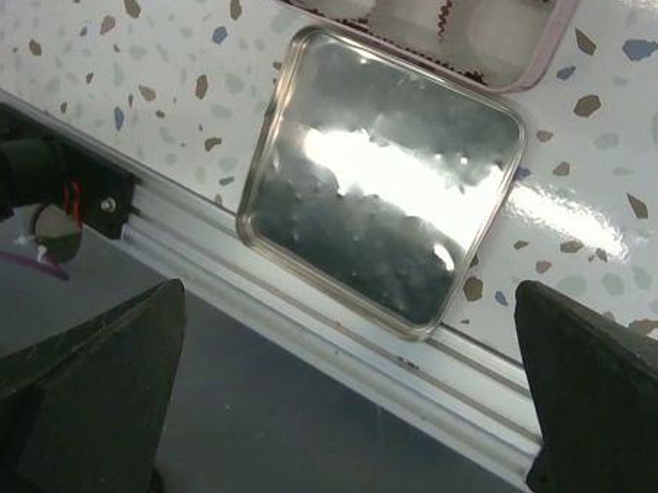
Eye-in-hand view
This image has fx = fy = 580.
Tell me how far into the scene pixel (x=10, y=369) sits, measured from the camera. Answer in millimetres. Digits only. 92
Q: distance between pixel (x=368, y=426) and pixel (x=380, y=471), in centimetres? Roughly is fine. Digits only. 4
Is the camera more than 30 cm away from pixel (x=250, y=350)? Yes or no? yes
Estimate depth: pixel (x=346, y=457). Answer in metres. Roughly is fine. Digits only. 0.49
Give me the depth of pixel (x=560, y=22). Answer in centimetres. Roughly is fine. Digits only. 32
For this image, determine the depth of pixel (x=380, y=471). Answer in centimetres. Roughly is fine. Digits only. 48
